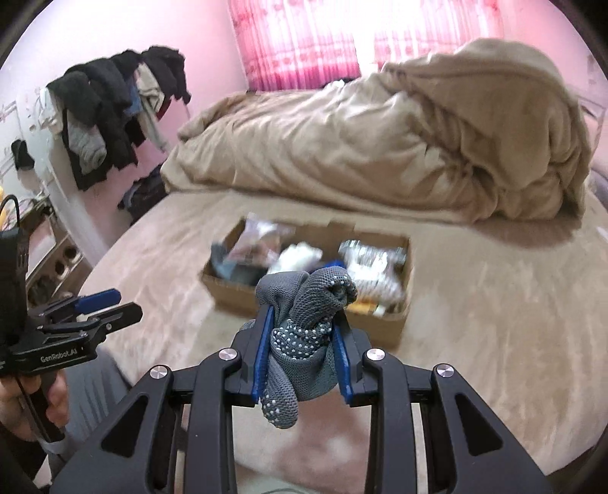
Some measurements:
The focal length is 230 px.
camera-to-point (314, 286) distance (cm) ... 9.3
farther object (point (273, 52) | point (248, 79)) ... point (248, 79)
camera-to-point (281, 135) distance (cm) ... 47.9
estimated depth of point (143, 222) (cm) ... 59.8
